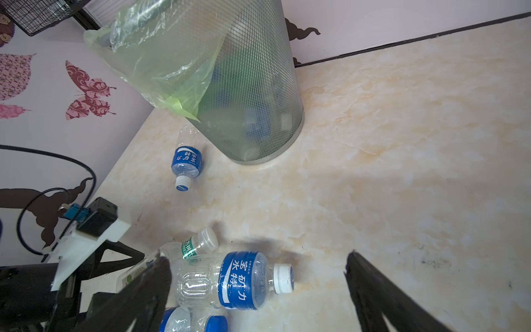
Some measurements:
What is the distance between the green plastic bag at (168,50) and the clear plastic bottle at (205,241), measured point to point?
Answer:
About 25.8 centimetres.
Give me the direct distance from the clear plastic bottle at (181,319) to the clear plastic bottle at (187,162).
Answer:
About 25.5 centimetres.
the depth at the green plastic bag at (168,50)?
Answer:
About 18.7 centimetres.
